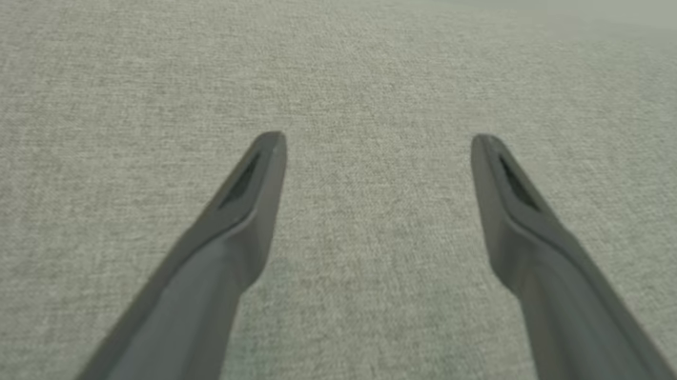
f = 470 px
How far away does the spot at pixel (525, 68) sit from the point where this was shot?
(A) 12.8 cm (B) 47.0 cm (C) 24.5 cm
Answer: (C) 24.5 cm
How far away does the spot at pixel (558, 302) sit from the point where this was shot?
(A) 11.8 cm (B) 6.8 cm
Answer: (B) 6.8 cm
How far away does the spot at pixel (676, 44) sit from the point where this was shot?
(A) 83.3 cm (B) 53.1 cm (C) 130.7 cm (D) 33.8 cm
Answer: (D) 33.8 cm
How far away does the spot at pixel (139, 206) sit from the point where this was shot?
(A) 13.9 cm (B) 61.1 cm (C) 29.1 cm
Answer: (A) 13.9 cm
How far away does the spot at pixel (52, 355) sit from the point where this was shot?
(A) 79.7 cm (B) 21.2 cm (C) 41.1 cm (D) 10.9 cm
Answer: (D) 10.9 cm
How far away does the spot at pixel (643, 31) sit from the point where this was shot?
(A) 8.6 cm (B) 17.3 cm (C) 34.8 cm (D) 70.0 cm
Answer: (C) 34.8 cm
What's the spatial distance between the spot at pixel (676, 44) and the spot at pixel (596, 108)?
(A) 19.3 cm (B) 9.4 cm
Answer: (A) 19.3 cm
How far does the camera sit from the spot at pixel (596, 108)?
(A) 197.8 cm (B) 46.4 cm (C) 95.8 cm (D) 22.5 cm
Answer: (D) 22.5 cm
